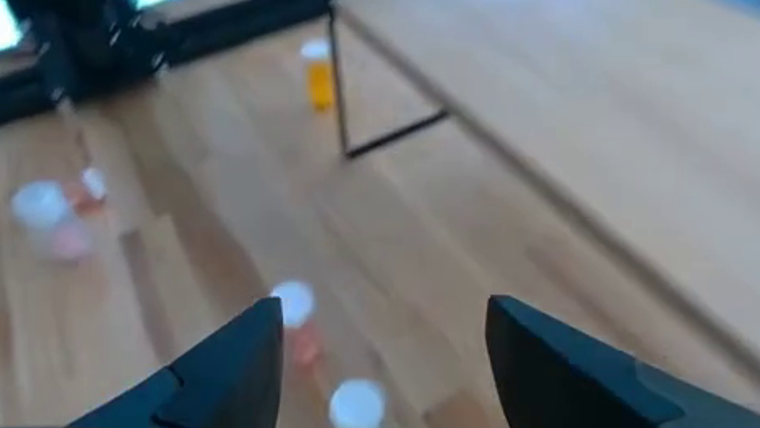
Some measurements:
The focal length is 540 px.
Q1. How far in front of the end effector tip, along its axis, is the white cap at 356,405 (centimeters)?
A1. 12.0

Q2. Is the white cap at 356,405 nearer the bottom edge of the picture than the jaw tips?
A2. yes

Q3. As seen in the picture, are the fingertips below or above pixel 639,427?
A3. above

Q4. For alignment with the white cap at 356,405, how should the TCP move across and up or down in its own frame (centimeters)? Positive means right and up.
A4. (-0.5, -11.9)

